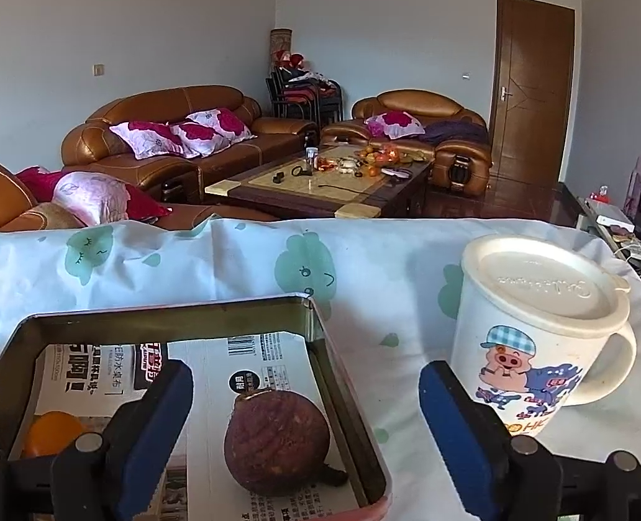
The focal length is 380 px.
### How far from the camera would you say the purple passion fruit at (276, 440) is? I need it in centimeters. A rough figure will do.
I'd say 14 centimeters.

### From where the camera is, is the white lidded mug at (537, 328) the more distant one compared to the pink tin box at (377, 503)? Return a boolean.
True

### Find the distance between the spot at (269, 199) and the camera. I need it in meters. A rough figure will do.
I'd say 1.55 meters.

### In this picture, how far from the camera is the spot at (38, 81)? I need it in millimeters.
Its depth is about 1807 millimeters.

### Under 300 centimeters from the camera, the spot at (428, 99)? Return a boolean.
False

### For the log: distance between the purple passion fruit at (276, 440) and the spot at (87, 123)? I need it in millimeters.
Somewhere around 2792 millimeters.

